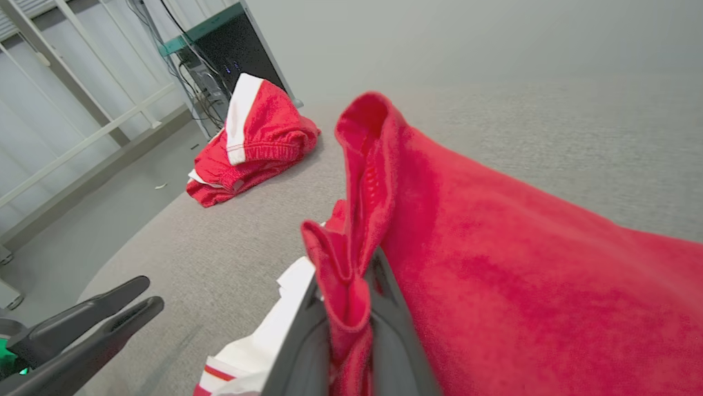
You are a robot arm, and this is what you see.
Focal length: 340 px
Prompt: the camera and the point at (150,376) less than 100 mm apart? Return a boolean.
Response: False

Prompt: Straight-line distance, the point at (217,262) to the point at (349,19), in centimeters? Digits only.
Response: 61.5

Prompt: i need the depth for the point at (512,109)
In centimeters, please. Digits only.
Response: 32.1

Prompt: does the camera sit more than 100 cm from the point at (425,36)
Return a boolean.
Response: False

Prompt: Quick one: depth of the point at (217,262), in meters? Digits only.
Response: 0.302

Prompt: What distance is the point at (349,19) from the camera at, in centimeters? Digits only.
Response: 71.8

